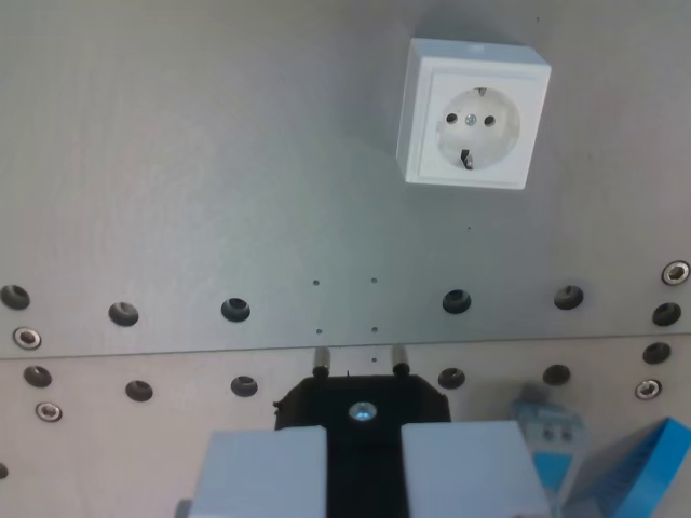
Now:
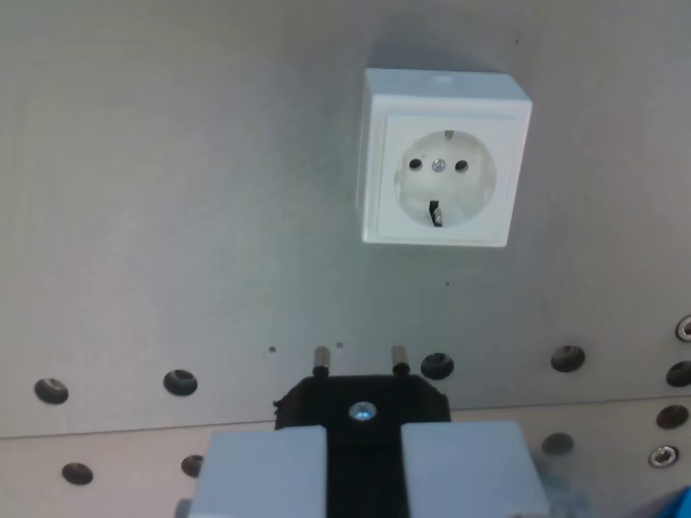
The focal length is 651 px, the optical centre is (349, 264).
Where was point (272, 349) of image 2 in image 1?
[316, 282]
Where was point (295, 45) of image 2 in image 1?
[353, 17]
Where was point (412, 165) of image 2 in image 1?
[449, 119]
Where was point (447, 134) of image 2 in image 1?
[481, 91]
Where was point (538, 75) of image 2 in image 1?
[554, 48]
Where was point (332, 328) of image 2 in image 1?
[368, 265]
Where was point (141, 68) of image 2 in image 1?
[224, 33]
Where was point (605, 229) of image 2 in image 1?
[605, 183]
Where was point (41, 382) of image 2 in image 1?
[114, 306]
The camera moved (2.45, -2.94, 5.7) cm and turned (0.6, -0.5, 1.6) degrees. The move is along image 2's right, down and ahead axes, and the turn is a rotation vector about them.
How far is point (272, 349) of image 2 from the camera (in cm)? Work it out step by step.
Same point in image 1: (316, 282)
Lens distortion: small
Without the rotation = (316, 282) rotated by (-0.6, 0.5, -1.6) degrees = (322, 290)
Disparity in y = 290 - 349 = -59 px
Pixels from centre = 290 - 264 = 26 px
Depth = (focal length * move down - pixels from centre * move ahead) / disparity = (651 * (-2.94) - 26 * 5.7) / (-59) = (-1913.94 - 148.2) / (-59) = -2062.14 / (-59) = 35.0 cm
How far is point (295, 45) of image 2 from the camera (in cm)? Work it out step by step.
Same point in image 1: (353, 17)
Lens distortion: small
Without the rotation = (353, 17) rotated by (-0.6, 0.5, -1.6) degrees = (352, 25)
Disparity in x = 352 - 295 = 57 px
Pixels from centre = 352 - 349 = 3 px
Depth = (focal length * move right - pixels from centre * move ahead) / disparity = (651 * 2.45 - 3 * 5.7) / 57 = (1594.95 - 17.1) / 57 = 1577.85 / 57 = 27.7 cm
